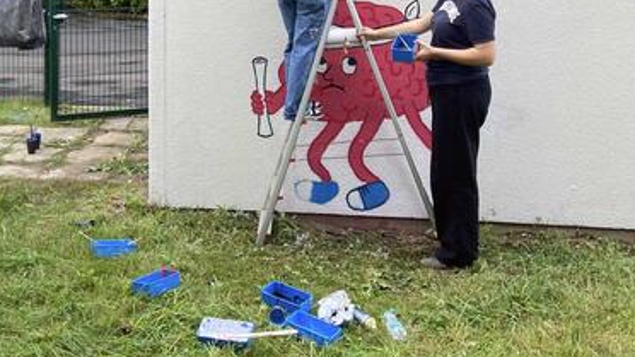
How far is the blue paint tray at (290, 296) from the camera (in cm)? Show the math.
Endpoints: (261, 289), (310, 307)
Real size ≈ 24.0 cm
Apparent size = √((310 - 261)² + (307 - 289)²) = 52 px
Focal length ≈ 1040 px
Depth = focal length · real size / apparent size = 1040 · 24.0 / 52 = 480.0 cm
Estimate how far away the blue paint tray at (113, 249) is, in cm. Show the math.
Endpoints: (89, 247), (137, 247)
Real size ≈ 25.6 cm
Apparent size = 137 - 89 = 48 px
Depth = focal length · real size / apparent size = 1040 · 25.6 / 48 = 554.7 cm
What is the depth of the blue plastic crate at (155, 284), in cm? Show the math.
Endpoints: (133, 292), (180, 273)
Real size ≈ 23.7 cm
Apparent size = √((180 - 133)² + (292 - 273)²) = 51 px
Depth = focal length · real size / apparent size = 1040 · 23.7 / 51 = 483.3 cm
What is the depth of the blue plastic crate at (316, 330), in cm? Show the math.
Endpoints: (287, 316), (337, 340)
Real size ≈ 23.3 cm
Apparent size = √((337 - 287)² + (340 - 316)²) = 55 px
Depth = focal length · real size / apparent size = 1040 · 23.3 / 55 = 440.6 cm
